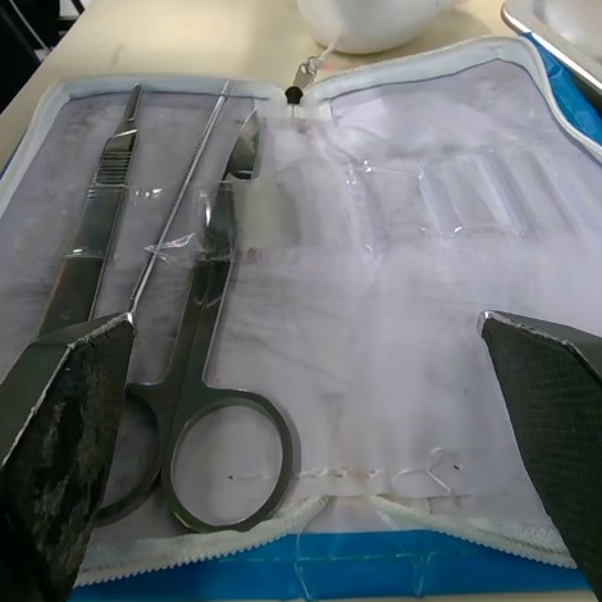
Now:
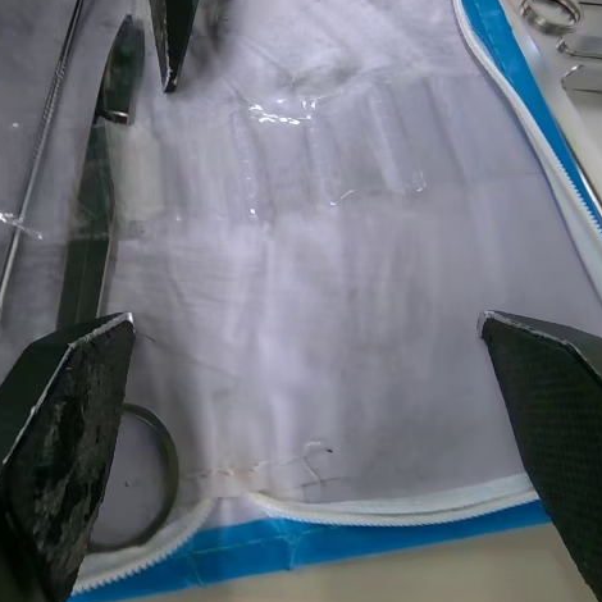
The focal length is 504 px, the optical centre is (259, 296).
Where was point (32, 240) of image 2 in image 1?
[165, 264]
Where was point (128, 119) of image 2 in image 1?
[252, 176]
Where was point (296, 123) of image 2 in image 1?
[408, 177]
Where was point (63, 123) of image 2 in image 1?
[199, 183]
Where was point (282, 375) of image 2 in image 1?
[399, 384]
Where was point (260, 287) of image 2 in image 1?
[374, 305]
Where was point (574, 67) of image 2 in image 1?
out of view
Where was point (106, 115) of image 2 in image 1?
[233, 173]
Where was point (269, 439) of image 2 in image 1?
[387, 446]
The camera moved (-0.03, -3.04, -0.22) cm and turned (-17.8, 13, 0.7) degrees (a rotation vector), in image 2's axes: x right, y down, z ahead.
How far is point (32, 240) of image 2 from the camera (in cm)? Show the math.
In image 1: (165, 264)
Lens distortion: small
With the camera's turn undone = (165, 264) rotated by (17.8, -13, -0.7) degrees = (24, 90)
Parallax in y = 90 - 240 = -150 px
Pixels from centre = 90 - 296 = -206 px
Depth = (focal length * move down - pixels from centre * move ahead) / parallax = (504 * (-3.04) - (-206) * (-0.22)) / (-150) = (-1532.16 - 45.32) / (-150) = -1577.48 / (-150) = 10.5 cm
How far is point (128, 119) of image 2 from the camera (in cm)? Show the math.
In image 1: (252, 176)
Lens distortion: small
With the camera's turn undone = (252, 176) rotated by (17.8, -13, -0.7) degrees = (122, -16)
Parallax in y = -16 - 119 = -135 px
Pixels from centre = -16 - 296 = -312 px
Depth = (focal length * move down - pixels from centre * move ahead) / parallax = (504 * (-3.04) - (-312) * (-0.22)) / (-135) = (-1532.16 - 68.64) / (-135) = -1600.8 / (-135) = 11.9 cm
